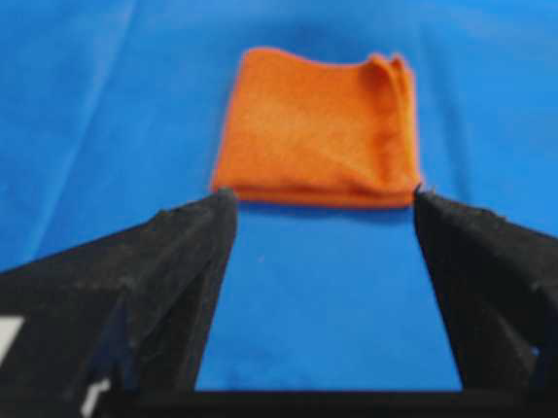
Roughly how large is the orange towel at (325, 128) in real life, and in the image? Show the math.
True span ≈ 14.0 cm
Edge pixels: (226, 122), (415, 134)
Span in pixels = √((415 − 226)² + (134 − 122)²) = 189 px
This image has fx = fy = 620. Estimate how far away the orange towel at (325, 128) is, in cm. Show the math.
Depth = focal length × true span / span in pixels = 620 × 14.0 / 189 = 45.9 cm
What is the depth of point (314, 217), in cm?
42.3
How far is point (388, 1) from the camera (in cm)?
61.3
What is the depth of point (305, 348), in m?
0.355
